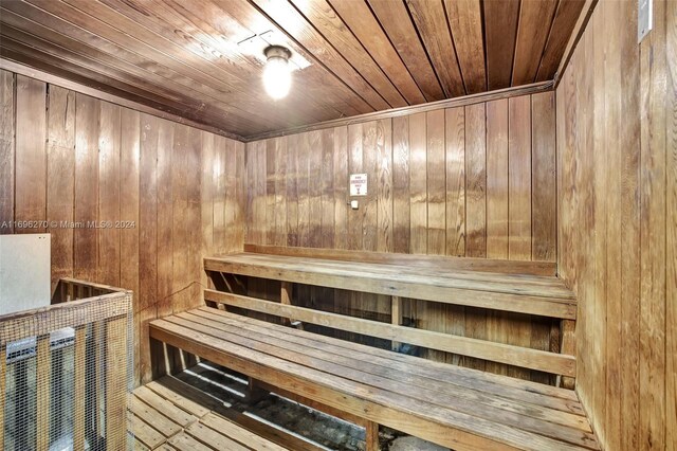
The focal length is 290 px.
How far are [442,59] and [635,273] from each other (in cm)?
142

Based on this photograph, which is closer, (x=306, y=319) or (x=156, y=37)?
(x=156, y=37)

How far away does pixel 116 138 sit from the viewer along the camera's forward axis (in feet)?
7.38

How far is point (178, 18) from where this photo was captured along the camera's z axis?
4.50 feet

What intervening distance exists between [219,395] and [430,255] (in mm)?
2063

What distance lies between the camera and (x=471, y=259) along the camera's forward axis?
2.18 metres

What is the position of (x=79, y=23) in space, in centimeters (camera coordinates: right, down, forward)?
(-125, -97, 139)

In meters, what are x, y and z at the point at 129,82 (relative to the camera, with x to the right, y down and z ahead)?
(-1.45, -0.99, 2.00)

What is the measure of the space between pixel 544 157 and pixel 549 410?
5.03 feet

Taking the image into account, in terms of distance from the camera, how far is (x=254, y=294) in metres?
3.13

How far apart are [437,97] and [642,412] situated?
82.1 inches

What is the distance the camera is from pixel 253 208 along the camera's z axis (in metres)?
3.29

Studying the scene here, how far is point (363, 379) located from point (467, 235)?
1.32 meters

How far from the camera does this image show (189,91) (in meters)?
2.15

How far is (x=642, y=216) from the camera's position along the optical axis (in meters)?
0.80

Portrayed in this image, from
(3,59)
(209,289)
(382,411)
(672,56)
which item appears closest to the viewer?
(672,56)

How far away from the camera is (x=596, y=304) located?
115cm

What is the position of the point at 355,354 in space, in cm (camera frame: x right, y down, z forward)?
(11, 81, 183)

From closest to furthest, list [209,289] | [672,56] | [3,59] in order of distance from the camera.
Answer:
[672,56]
[3,59]
[209,289]

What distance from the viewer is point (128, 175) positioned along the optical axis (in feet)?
7.63

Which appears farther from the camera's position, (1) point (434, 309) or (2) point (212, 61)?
(1) point (434, 309)

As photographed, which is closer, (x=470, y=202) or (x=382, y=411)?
(x=382, y=411)

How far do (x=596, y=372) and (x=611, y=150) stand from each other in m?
0.85
